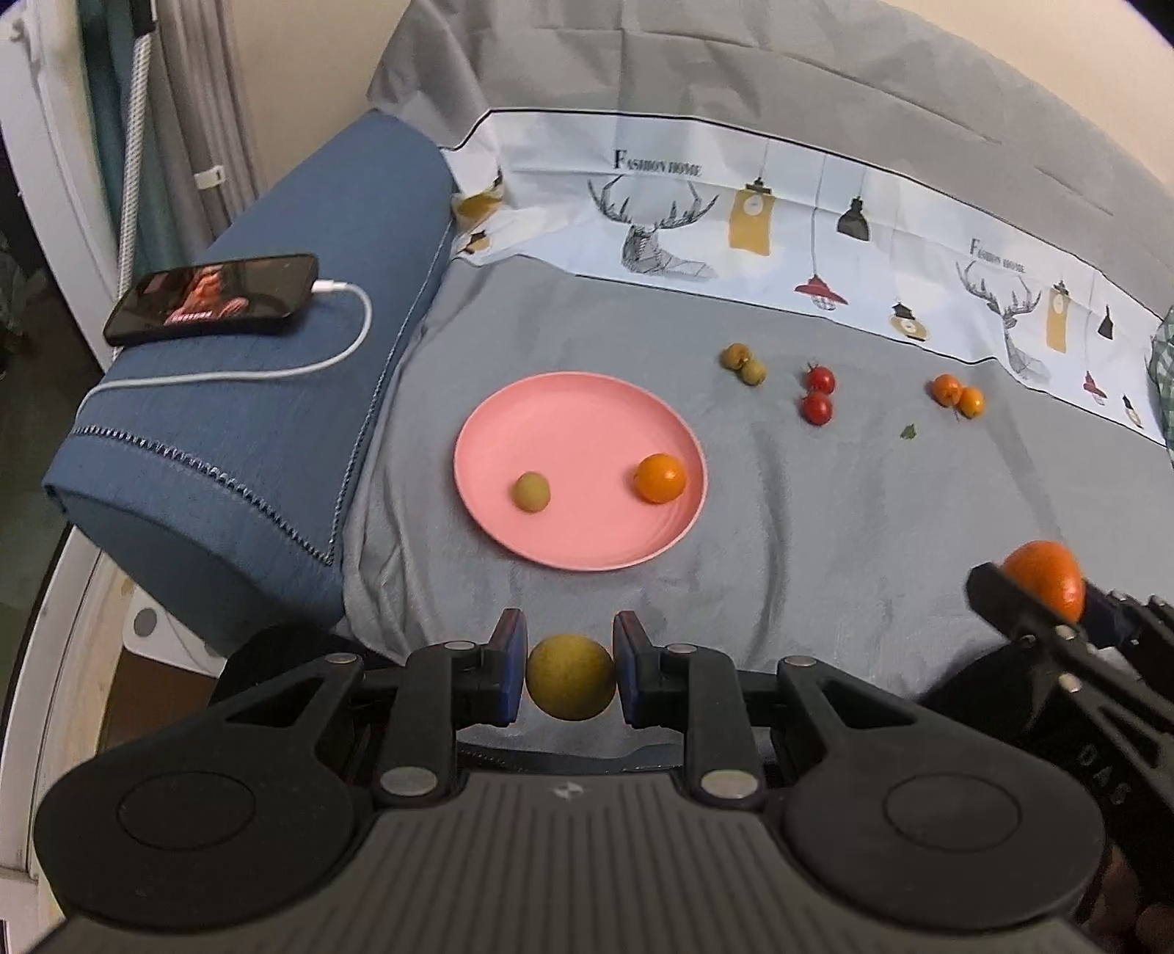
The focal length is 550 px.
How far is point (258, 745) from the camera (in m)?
0.061
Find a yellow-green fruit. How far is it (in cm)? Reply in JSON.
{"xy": [571, 688], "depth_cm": 12.6}
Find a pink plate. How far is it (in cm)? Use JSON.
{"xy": [558, 412], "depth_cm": 47.9}
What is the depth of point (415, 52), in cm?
53.3
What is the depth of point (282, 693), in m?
0.080
